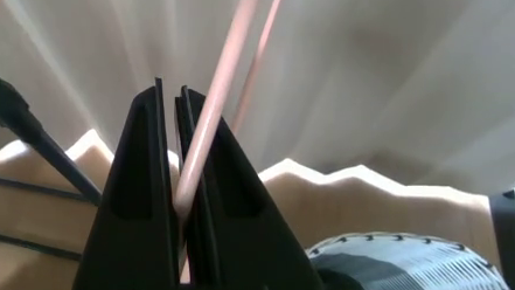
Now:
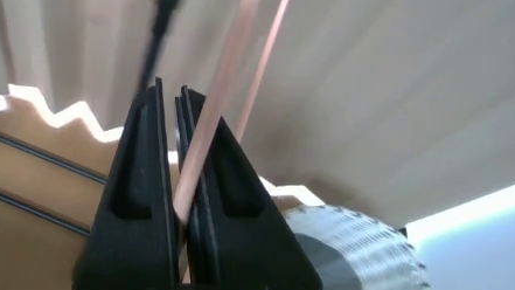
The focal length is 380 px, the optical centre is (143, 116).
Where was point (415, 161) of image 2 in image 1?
[503, 131]
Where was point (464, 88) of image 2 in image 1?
out of view
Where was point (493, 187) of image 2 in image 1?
out of view
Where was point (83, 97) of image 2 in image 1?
[90, 126]
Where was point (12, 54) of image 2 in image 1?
hidden
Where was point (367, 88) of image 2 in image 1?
[402, 66]
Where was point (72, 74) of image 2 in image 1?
[65, 113]
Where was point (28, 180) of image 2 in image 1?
[59, 223]
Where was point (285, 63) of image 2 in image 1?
[281, 63]
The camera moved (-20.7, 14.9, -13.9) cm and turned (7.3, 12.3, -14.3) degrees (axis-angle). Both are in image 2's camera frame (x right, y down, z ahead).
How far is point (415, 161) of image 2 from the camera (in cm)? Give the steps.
Same point in image 1: (503, 131)
Lens distortion: too large to triangulate
Depth by eye ≈ 91.7 cm
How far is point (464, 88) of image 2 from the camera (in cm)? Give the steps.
Same point in image 1: out of view, so can't triangulate
Depth by eye ≈ 71.9 cm
